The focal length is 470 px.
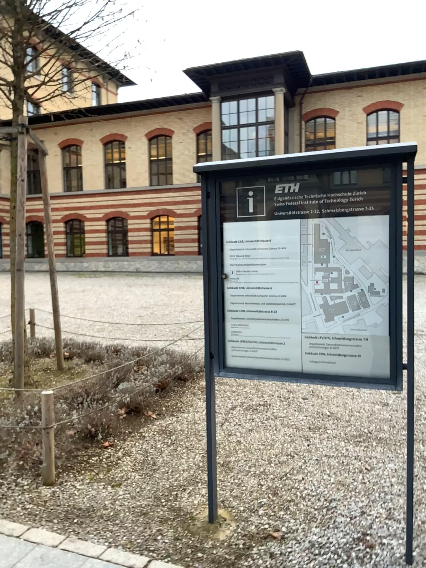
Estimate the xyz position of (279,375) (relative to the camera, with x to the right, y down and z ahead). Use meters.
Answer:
(0.35, 0.50, 2.46)

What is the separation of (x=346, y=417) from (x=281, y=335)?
79.7 inches

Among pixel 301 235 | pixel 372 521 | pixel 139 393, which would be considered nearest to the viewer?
pixel 301 235

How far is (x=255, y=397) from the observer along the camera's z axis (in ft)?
14.9

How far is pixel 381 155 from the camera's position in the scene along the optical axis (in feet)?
7.15

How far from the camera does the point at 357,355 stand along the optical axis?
7.79 feet

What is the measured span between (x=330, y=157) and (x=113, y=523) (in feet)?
7.38

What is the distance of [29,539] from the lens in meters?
2.43

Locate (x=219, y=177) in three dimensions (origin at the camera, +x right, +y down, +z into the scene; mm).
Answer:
(40, -534, 2525)

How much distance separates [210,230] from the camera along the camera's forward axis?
2.59 meters

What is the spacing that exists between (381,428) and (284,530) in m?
1.67

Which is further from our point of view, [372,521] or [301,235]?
[372,521]

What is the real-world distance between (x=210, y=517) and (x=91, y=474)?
3.00 feet

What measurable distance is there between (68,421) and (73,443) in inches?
6.5

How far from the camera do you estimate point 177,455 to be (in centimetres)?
342

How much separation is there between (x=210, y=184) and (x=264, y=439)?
209cm

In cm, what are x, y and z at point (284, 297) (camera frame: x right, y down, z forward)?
(38, 10, 249)

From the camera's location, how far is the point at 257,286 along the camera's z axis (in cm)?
253

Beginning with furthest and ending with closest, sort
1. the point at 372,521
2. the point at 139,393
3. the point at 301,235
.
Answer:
1. the point at 139,393
2. the point at 372,521
3. the point at 301,235

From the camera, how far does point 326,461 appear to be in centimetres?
331

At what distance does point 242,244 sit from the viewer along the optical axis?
8.31 ft
